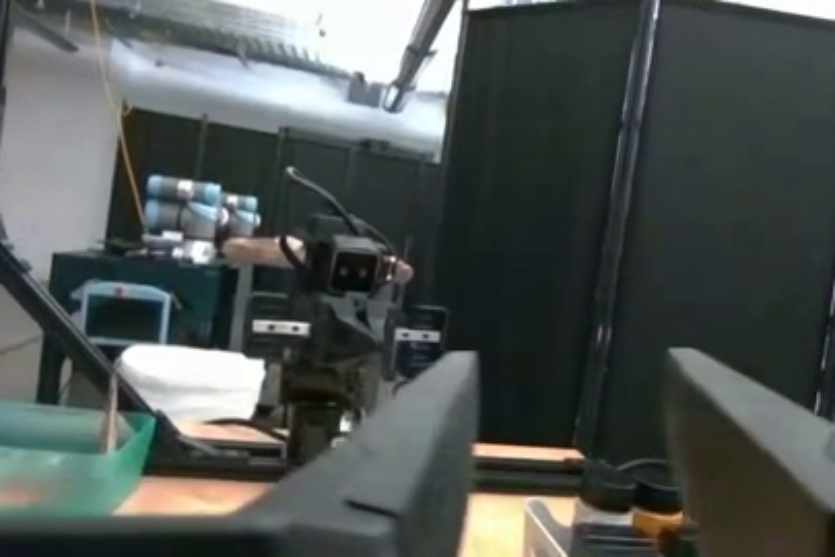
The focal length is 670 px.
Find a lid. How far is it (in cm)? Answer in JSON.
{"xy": [609, 487], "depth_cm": 54.6}
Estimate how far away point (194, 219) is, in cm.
284.3
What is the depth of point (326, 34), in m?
4.648
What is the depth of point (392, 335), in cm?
61.0
